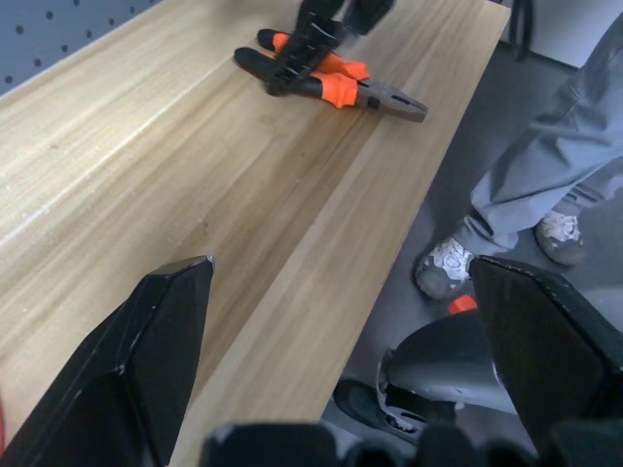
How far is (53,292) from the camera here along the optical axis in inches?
7.89

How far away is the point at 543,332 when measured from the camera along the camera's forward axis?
0.073m

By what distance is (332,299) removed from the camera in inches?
8.53

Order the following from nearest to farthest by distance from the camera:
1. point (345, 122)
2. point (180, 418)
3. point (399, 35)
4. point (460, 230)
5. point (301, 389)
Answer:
1. point (180, 418)
2. point (301, 389)
3. point (345, 122)
4. point (399, 35)
5. point (460, 230)

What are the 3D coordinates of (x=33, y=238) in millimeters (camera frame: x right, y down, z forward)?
(-158, 2, 215)

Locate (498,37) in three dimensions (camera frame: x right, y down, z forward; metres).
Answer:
(0.190, -0.201, 0.381)

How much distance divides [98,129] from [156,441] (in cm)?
25.1

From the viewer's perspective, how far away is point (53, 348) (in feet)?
0.611

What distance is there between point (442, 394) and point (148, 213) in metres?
0.367

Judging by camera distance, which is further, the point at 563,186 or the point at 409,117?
the point at 563,186

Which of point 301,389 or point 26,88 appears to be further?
point 26,88

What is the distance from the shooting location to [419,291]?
2.931ft

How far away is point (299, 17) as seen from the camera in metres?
0.252

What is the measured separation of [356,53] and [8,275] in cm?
30.1

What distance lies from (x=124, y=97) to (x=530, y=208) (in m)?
0.784

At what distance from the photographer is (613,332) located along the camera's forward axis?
6.5cm

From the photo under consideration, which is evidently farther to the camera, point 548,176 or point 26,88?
point 548,176

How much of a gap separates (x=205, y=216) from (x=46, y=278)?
9.1 centimetres

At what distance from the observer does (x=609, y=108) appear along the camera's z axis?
61.2cm

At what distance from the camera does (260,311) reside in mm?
208

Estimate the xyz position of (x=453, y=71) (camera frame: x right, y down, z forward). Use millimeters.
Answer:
(126, -146, 336)

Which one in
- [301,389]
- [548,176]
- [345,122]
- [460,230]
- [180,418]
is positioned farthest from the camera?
[460,230]

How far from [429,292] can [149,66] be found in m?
0.755
